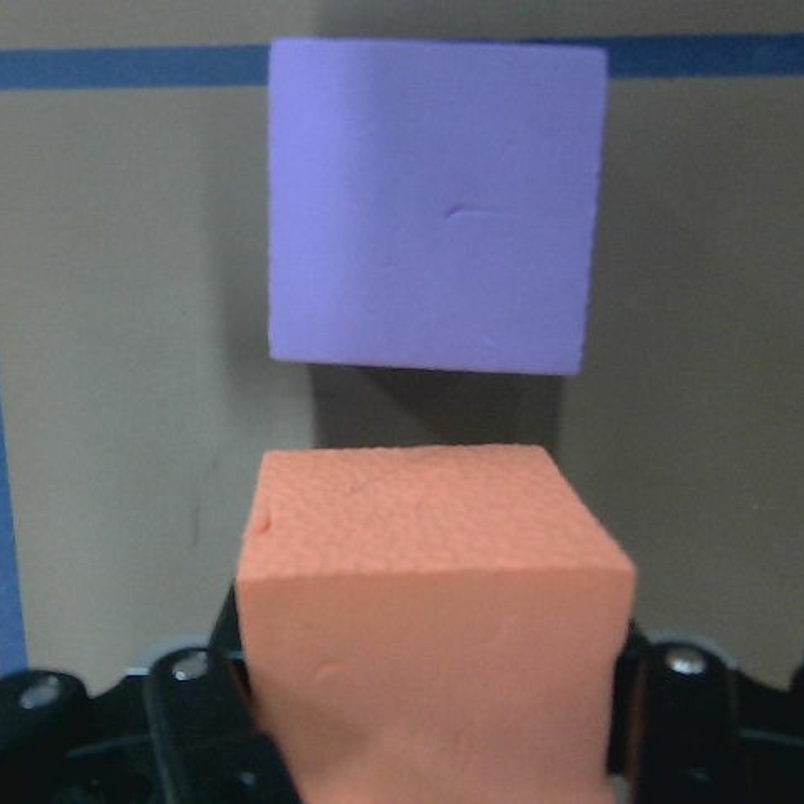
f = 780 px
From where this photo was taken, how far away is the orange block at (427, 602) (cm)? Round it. 11 cm.
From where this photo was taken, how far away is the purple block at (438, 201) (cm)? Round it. 14 cm.
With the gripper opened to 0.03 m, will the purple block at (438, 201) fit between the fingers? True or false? False.
